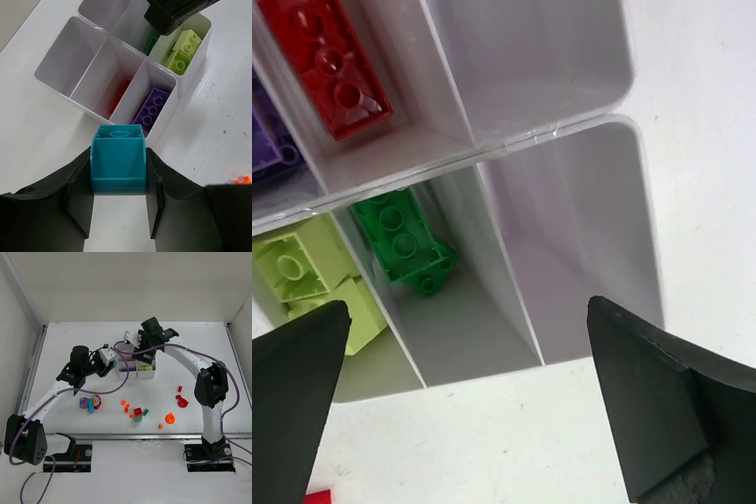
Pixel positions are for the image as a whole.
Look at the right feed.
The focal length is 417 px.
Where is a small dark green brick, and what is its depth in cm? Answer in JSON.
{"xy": [401, 242], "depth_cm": 22.1}
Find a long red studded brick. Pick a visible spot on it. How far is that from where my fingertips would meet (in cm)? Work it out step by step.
Where the fingertips would meet: at (467, 308), depth ≈ 14.9 cm
Long red studded brick: at (334, 68), depth ≈ 18.9 cm
Ahead = object depth - fingertip depth = 18.9 - 14.9 = 4.0 cm
Right of the fingertips ≈ -6.2 cm
Down from the fingertips ≈ -10.5 cm
Straight-line distance = √(ahead² + right² + down²) = √(4.0² + (-6.2)² + (-10.5)²) = 12.8 cm
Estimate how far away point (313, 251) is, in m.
0.182
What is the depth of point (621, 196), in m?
0.148
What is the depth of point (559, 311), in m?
0.199
